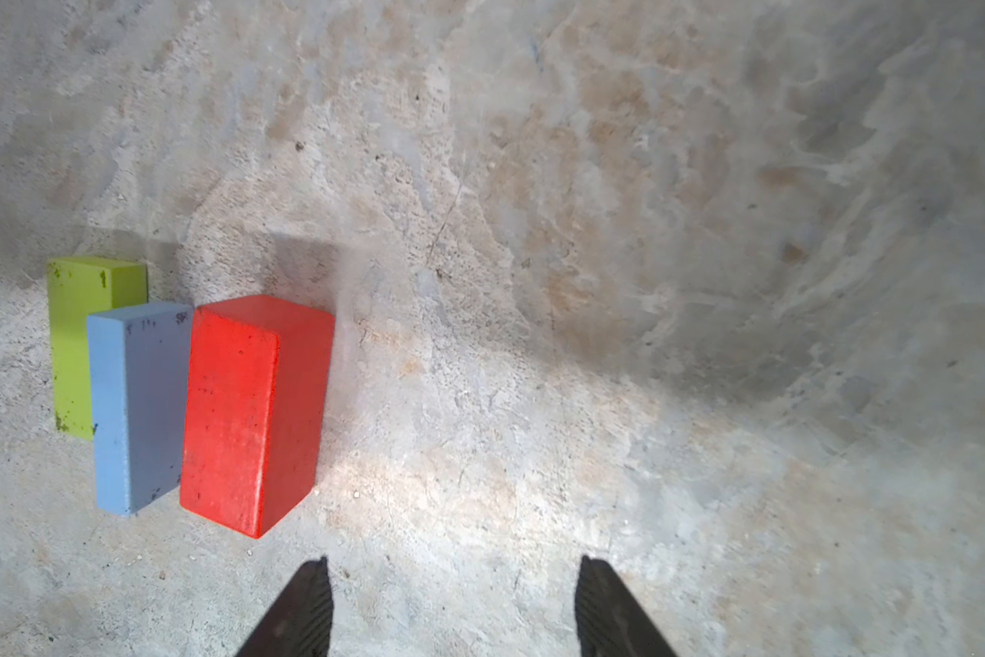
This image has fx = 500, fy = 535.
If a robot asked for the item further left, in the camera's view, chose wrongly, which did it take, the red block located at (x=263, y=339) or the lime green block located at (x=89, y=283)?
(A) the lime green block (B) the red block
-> B
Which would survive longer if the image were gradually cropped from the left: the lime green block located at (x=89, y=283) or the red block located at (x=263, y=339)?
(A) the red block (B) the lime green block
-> A
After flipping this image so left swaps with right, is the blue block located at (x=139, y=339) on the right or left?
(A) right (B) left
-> A
